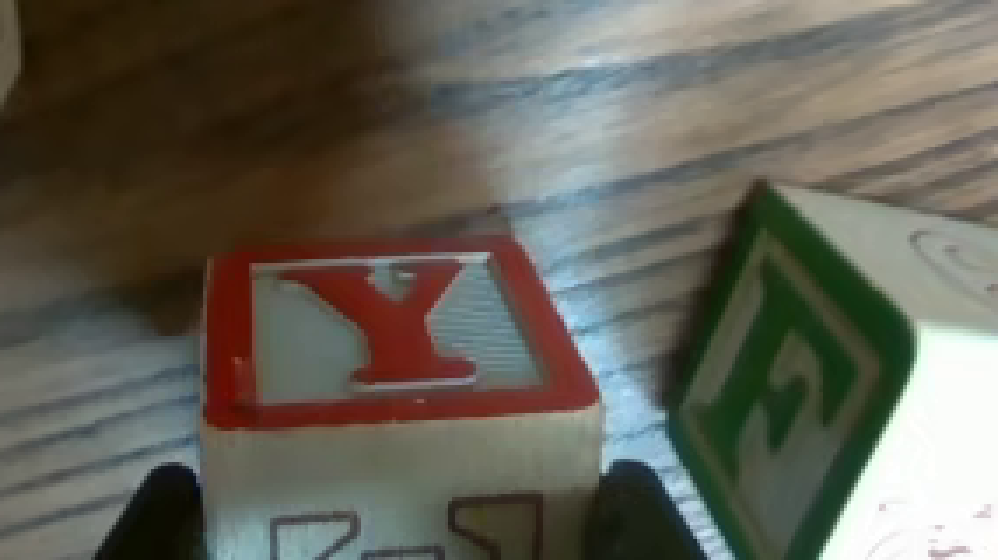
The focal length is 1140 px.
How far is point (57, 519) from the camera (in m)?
0.12
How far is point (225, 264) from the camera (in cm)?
10.3
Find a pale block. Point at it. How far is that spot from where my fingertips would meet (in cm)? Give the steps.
Where the fingertips would meet: at (369, 531), depth ≈ 9.5 cm
Pale block: at (400, 400), depth ≈ 9.1 cm
Forward = object depth - fingertip depth = 9.1 - 9.5 = -0.4 cm
Right of the fingertips ≈ 0.3 cm
Down from the fingertips ≈ -1.2 cm
Distance = sqrt(forward^2 + right^2 + down^2) = sqrt((-0.4)^2 + 0.3^2 + (-1.2)^2) = 1.3 cm
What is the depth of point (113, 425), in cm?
11.6
